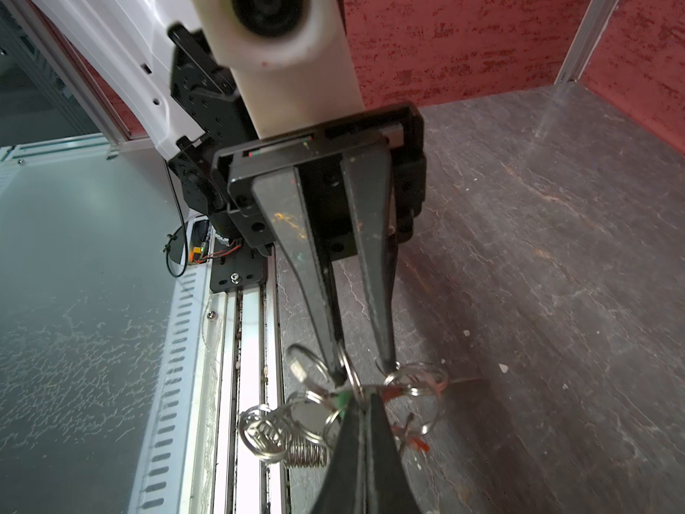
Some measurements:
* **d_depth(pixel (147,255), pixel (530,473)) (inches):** 7.2
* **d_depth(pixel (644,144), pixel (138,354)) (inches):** 5.2
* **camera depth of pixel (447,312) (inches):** 13.5
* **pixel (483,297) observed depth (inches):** 13.7
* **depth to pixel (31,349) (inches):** 14.4
